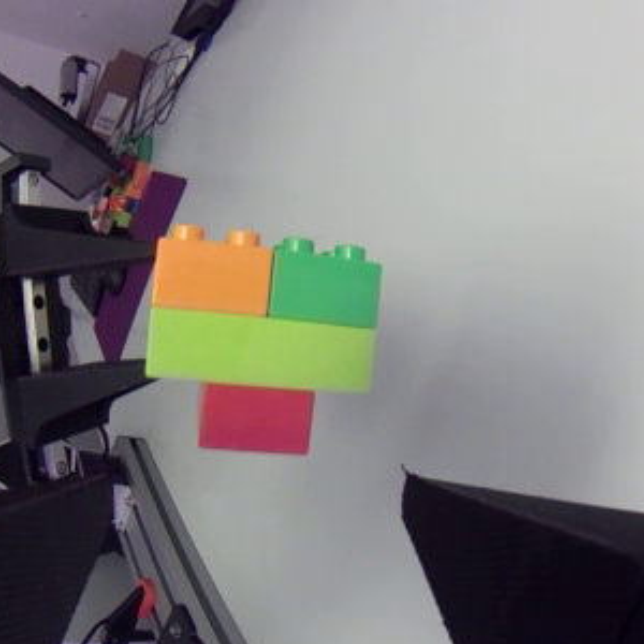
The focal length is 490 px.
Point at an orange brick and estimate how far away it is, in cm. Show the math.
Position in the image: (209, 271)
Edges: (154, 265), (270, 274)
Apparent span = sqrt((270 - 154)**2 + (274 - 265)**2) = 116 px
Actual span ~ 3.1 cm
Depth = focal length * actual span / apparent span = 490 * 3.1 / 116 = 13.1 cm
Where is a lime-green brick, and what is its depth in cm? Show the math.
Position in the image: (209, 346)
Edges: (150, 341), (370, 362)
Apparent span = sqrt((370 - 150)**2 + (362 - 341)**2) = 221 px
Actual span ~ 6.1 cm
Depth = focal length * actual span / apparent span = 490 * 6.1 / 221 = 13.5 cm
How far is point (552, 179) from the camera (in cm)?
22.7
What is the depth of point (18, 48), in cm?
194.0
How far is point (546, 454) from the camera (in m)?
0.207
